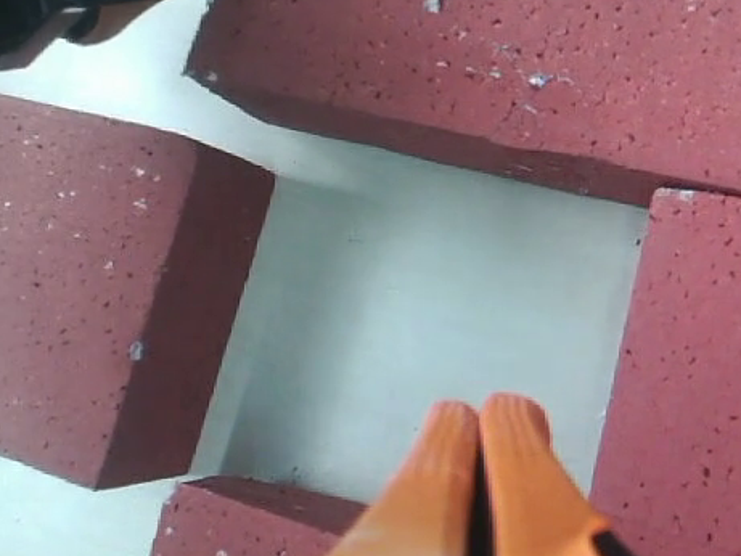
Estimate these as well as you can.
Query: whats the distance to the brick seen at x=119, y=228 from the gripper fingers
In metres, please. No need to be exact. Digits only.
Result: 0.20
